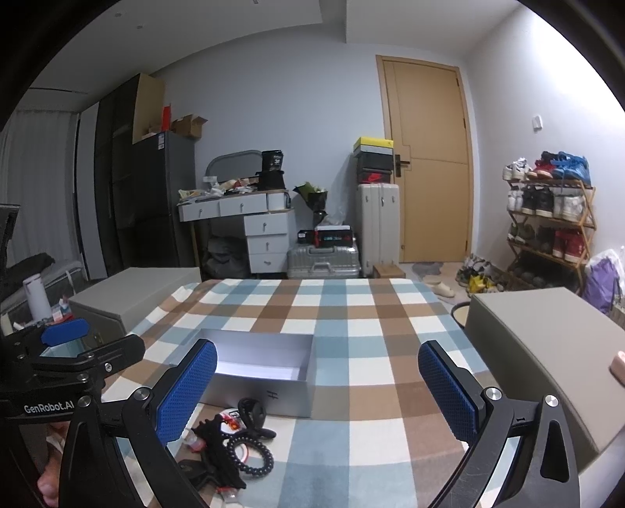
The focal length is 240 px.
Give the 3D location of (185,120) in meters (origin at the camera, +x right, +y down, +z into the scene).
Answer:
(-1.322, -1.487, 1.763)

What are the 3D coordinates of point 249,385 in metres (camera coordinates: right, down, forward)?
(-0.078, 0.128, 0.243)

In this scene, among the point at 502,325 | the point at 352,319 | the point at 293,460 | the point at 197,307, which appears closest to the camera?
the point at 293,460

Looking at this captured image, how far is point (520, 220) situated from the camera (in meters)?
1.212

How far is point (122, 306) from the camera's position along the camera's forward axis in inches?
17.66

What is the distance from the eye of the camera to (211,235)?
2.224 m

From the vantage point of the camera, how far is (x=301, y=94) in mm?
1806

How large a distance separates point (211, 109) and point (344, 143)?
4.671 ft

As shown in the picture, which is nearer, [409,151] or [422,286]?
[422,286]

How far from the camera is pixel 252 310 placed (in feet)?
1.767

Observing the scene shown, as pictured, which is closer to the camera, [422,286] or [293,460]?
[293,460]

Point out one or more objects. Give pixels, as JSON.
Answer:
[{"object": "black coiled hair tie", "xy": [250, 455]}]

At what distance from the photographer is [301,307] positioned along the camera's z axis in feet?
1.792

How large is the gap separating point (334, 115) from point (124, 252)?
2558mm

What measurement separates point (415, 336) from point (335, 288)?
11.20 inches

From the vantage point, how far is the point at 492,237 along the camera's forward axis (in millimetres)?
1797

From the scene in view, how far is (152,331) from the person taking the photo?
0.434 m

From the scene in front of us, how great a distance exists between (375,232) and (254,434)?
1.609 m
